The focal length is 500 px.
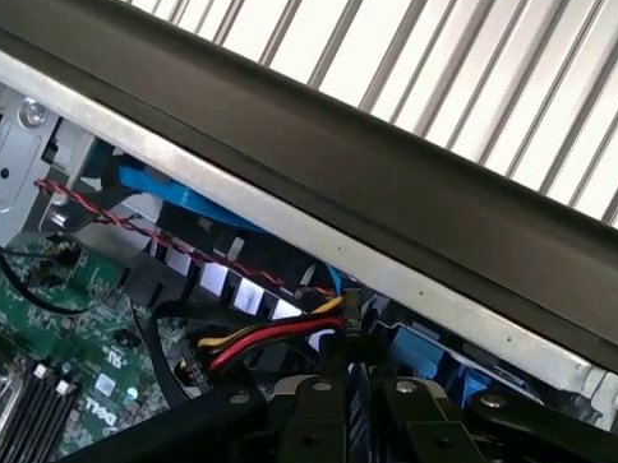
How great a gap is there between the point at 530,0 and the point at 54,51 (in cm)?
27.8

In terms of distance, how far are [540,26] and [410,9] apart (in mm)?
83

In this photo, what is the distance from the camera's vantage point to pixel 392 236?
15.4 centimetres

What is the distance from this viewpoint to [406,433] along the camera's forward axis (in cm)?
9.2

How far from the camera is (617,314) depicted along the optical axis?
0.452 ft

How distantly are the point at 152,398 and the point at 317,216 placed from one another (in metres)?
0.244

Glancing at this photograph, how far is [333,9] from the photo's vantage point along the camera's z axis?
1.110ft

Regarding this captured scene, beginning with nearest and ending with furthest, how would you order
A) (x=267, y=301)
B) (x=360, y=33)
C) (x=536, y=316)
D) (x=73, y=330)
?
(x=536, y=316) → (x=267, y=301) → (x=360, y=33) → (x=73, y=330)

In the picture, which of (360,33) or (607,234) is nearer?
(607,234)

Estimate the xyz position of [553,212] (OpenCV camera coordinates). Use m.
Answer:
(0.072, -0.006, 0.147)

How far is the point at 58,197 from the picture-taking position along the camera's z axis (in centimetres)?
19.2

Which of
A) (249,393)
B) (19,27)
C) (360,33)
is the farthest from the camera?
(360,33)

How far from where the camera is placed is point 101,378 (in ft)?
1.159

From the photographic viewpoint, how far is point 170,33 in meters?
0.177

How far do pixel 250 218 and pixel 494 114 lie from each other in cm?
21.4

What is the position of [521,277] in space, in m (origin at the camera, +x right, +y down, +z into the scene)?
(0.061, 0.013, 0.144)

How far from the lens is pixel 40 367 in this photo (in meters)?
0.344

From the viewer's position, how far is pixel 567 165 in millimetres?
304

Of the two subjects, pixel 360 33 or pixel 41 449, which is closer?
pixel 360 33

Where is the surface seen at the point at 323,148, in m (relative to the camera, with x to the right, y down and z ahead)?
(0.005, -0.026, 0.158)

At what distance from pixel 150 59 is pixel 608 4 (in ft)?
0.922

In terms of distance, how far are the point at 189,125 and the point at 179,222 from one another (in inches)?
3.45
